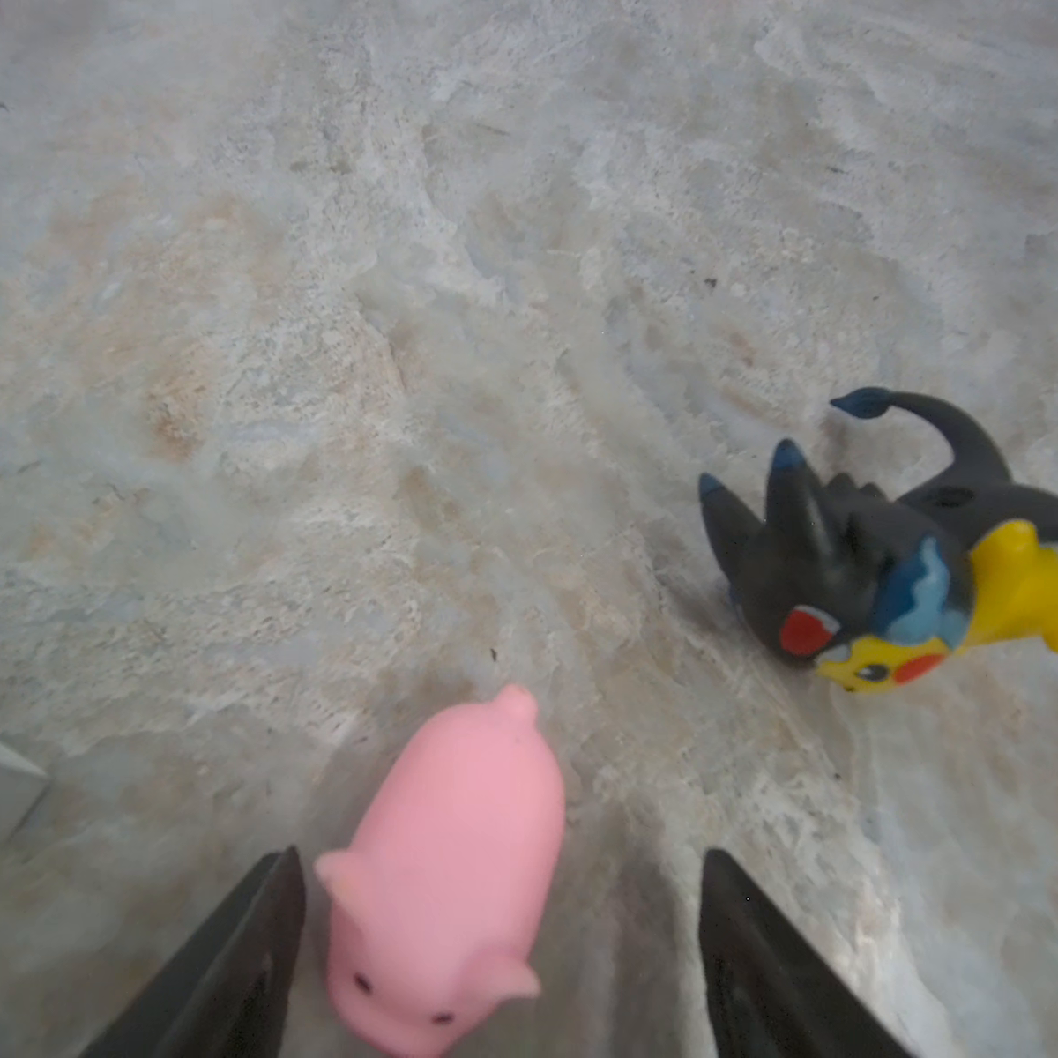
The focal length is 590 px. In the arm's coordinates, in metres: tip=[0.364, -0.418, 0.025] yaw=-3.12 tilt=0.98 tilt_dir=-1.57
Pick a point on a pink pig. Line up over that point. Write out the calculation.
Pink pig: pixel (450, 870)
Spot straight below the gripper: (498, 873)
Offset right in the picture ≈ -0.007 m
Offset up in the picture ≈ 0.000 m
Picture right, in the arm's axes = (cos(yaw), sin(yaw)) = (cos(-3.12), sin(-3.12)) = (-1.000, -0.022)
Picture up, in the arm's axes = (-sin(yaw), cos(yaw)) = (0.022, -1.000)
Move = offset right × picture right + offset up × picture up = -0.007 × (-1.000, -0.022) + 0.000 × (0.022, -1.000) = (0.007, 0.000) m
New position = tip + move = (0.364, -0.418) + (0.007, 0.000) = (0.371, -0.418) m
Length of the move = √(0.007² + 0.000²) = 0.007 m
Lined up to begin with (within 0.02 m)? 0.007 < 0.02, so yes
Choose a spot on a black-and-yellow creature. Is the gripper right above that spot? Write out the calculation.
Black-and-yellow creature: pixel (898, 567)
Spot straight below the gripper: (498, 873)
Offset right in the picture ≈ 0.062 m
Offset up in the picture ≈ 0.039 m
Picture right, in the arm's axes = (cos(yaw), sin(yaw)) = (cos(-3.12), sin(-3.12)) = (-1.000, -0.022)
Picture up, in the arm's axes = (-sin(yaw), cos(yaw)) = (0.022, -1.000)
Move = offset right × picture right + offset up × picture up = 0.062 × (-1.000, -0.022) + 0.039 × (0.022, -1.000) = (-0.061, -0.040) m
New position = tip + move = (0.364, -0.418) + (-0.061, -0.040) = (0.303, -0.458) m
Length of the move = √((-0.061)² + (-0.040)²) = 0.073 m
Lined up (within 0.02 m)? 0.073 ≥ 0.02, so no
